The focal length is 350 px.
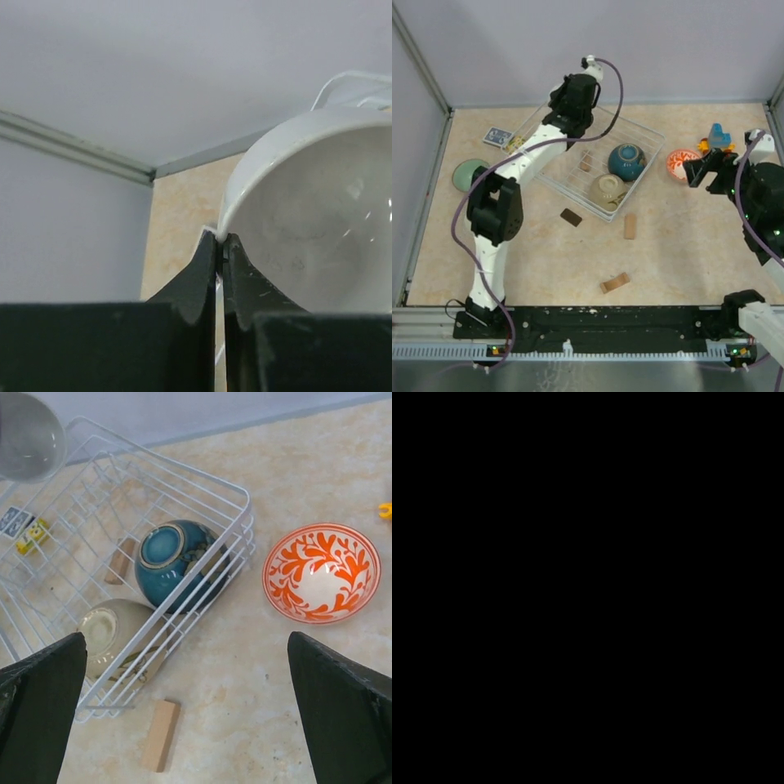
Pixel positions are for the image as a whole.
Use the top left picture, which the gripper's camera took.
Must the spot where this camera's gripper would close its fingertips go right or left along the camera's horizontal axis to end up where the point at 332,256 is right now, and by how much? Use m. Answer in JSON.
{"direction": "right", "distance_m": 0.063}

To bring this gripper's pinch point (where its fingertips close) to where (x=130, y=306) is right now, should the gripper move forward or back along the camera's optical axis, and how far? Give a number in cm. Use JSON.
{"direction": "back", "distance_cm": 11.4}

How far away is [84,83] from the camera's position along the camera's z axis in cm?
42.5

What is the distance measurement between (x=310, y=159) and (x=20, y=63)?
0.364 meters

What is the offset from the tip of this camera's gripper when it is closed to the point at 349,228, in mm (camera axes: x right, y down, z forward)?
(71, -2, 35)

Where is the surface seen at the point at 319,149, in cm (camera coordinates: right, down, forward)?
(5.9, -2.2, 16.5)

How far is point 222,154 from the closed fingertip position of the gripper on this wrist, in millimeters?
381

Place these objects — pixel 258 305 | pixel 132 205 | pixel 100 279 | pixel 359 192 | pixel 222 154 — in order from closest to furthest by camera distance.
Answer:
pixel 258 305 < pixel 359 192 < pixel 222 154 < pixel 100 279 < pixel 132 205

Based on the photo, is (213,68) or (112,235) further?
(112,235)

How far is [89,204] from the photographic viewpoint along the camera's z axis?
1.987 feet

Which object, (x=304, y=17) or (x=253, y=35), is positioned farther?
(x=253, y=35)

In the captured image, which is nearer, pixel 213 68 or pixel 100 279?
pixel 213 68

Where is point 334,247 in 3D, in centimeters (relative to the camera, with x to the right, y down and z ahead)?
(7.6, 2.8, 18.7)

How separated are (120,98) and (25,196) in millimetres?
222

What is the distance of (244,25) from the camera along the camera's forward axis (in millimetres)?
307

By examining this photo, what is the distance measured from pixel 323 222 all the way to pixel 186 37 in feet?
0.754

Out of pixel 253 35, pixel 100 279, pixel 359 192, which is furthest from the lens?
pixel 100 279

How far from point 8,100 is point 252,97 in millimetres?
323

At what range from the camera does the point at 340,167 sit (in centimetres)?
17.0

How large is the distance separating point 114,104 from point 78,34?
0.411 ft

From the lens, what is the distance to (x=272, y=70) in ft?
1.187

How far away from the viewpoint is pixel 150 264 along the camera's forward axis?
574mm

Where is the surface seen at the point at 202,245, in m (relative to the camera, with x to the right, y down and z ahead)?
(0.003, 0.018, 0.128)

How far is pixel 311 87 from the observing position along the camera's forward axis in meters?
0.379

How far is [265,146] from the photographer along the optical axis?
0.443ft

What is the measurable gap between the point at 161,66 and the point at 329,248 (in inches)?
10.76

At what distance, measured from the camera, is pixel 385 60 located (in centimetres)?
32.4
